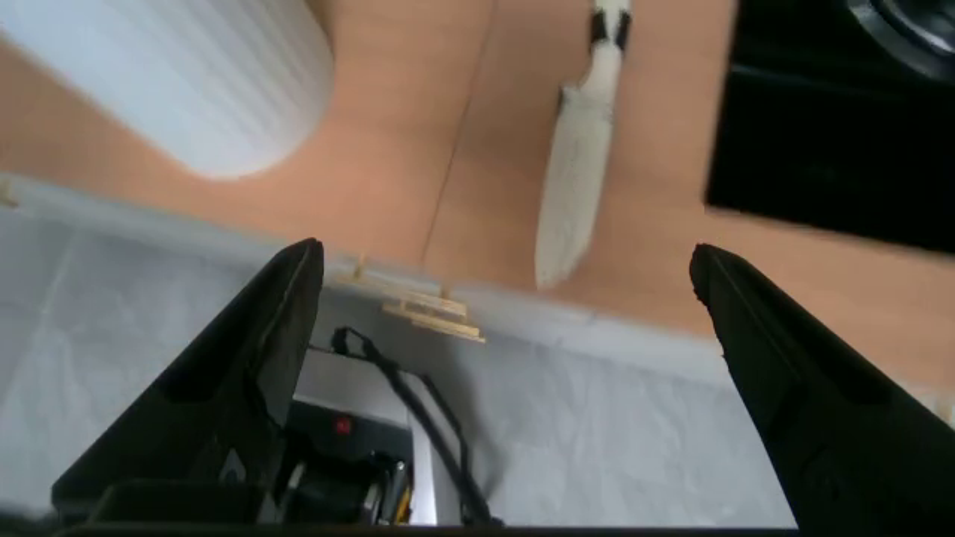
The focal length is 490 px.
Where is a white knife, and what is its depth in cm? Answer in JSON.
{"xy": [585, 114], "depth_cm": 36.6}
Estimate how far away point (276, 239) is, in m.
0.363
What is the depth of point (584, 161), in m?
0.358
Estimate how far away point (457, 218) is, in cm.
35.5
